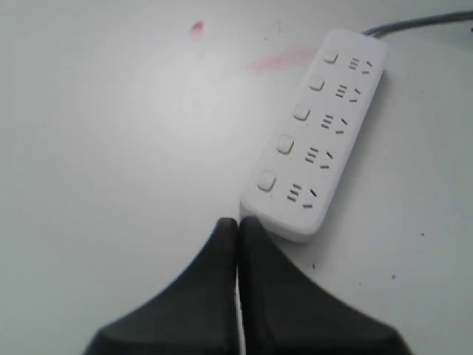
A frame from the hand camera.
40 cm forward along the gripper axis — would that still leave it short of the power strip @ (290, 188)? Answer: no
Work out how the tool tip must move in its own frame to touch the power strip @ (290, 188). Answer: The gripper should go 4.5 cm right, 5.9 cm down and 18.0 cm forward.
